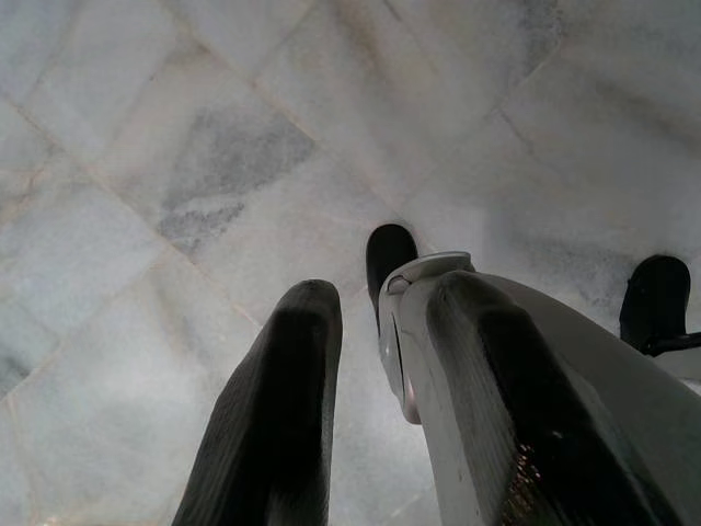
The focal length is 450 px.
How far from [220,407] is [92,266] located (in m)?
0.714

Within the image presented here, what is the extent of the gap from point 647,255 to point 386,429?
0.429 metres

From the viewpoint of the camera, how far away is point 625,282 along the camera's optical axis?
1.982ft

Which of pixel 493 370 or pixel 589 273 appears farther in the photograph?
pixel 589 273

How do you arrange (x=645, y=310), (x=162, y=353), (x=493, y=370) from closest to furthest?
(x=493, y=370) → (x=645, y=310) → (x=162, y=353)

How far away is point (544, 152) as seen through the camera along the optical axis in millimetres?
605

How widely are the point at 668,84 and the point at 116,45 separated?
771 mm

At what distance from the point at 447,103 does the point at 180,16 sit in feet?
1.326

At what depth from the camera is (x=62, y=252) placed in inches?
26.70

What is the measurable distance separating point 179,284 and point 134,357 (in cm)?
13.4

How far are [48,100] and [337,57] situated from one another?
43.9cm

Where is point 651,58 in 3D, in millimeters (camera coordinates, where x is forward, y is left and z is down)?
(591, -393, -270)

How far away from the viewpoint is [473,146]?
2.009 ft

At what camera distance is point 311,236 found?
2.089 feet

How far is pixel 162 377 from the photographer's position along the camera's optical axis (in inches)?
26.47

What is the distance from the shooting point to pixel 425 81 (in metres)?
0.615

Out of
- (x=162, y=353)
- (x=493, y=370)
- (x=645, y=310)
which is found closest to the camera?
(x=493, y=370)

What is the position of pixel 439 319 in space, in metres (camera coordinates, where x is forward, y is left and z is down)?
(0.094, -0.018, 0.012)

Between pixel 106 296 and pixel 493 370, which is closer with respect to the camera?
pixel 493 370

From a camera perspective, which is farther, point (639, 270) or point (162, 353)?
point (162, 353)

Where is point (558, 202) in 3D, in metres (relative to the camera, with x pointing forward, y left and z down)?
(0.607, -0.277, -0.082)

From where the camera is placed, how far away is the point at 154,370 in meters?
0.673

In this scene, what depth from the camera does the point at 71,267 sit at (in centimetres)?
67.8
